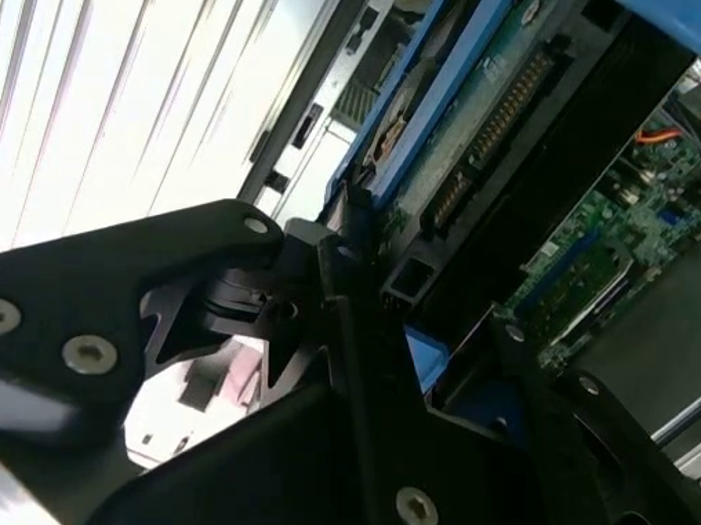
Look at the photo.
Between point (389, 106) and the circuit board seen at (460, 102), which is nearer the lens? -> the circuit board seen at (460, 102)
What's the z-distance of point (220, 396) from the camera? -> 61.1 cm
Camera-to-point (232, 138) range? -> 47.2 cm
